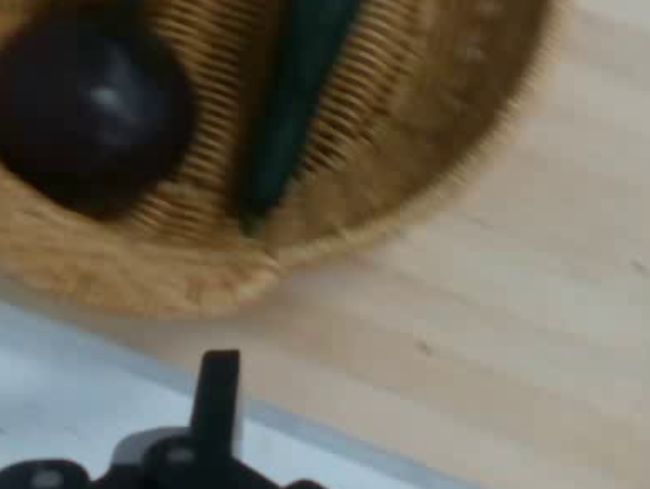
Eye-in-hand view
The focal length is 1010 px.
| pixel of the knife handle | no knife handle visible |
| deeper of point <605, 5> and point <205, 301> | point <605, 5> |
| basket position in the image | <93, 266> |
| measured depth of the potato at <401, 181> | no potato in this image |
